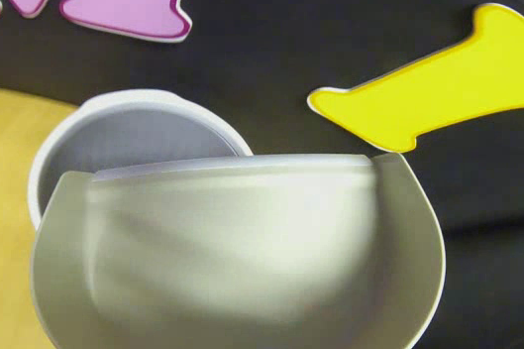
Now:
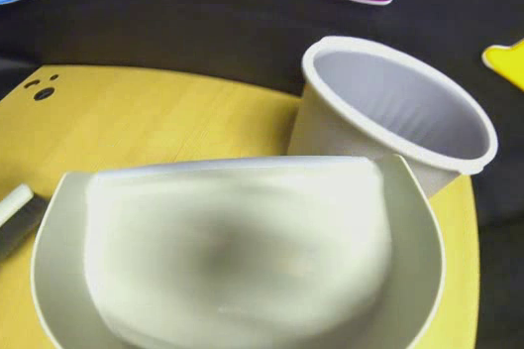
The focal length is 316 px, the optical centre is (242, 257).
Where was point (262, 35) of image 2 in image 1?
[67, 68]
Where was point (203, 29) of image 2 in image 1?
[18, 60]
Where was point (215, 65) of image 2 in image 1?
[39, 89]
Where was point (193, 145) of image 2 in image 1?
[2, 188]
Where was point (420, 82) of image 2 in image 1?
[208, 139]
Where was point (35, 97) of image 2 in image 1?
out of view
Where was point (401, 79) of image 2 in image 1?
[188, 134]
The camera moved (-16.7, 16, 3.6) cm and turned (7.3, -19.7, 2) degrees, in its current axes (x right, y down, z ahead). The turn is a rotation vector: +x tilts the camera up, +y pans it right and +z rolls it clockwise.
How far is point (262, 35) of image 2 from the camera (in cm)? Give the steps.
Same point in image 1: (67, 68)
Lens distortion: too large to triangulate
Estimated depth ~ 40.4 cm
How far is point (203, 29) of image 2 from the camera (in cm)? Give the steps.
Same point in image 1: (18, 60)
Lens distortion: too large to triangulate
Estimated depth ~ 41.6 cm
